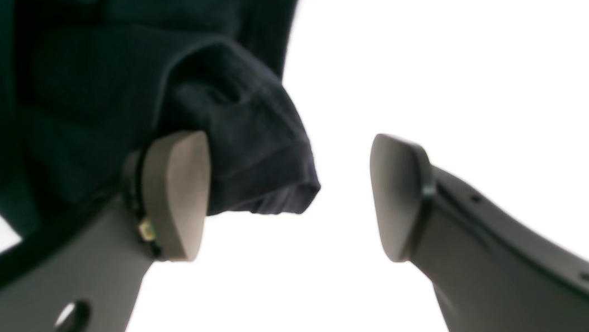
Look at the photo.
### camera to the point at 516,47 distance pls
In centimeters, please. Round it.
Approximately 16 cm.

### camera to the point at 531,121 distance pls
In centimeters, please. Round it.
Approximately 16 cm.

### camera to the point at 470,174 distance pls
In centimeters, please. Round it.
Approximately 17 cm.

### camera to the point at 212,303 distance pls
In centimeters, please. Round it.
Approximately 18 cm.

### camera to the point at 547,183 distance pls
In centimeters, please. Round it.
Approximately 17 cm.

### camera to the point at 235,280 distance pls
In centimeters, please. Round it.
Approximately 18 cm.

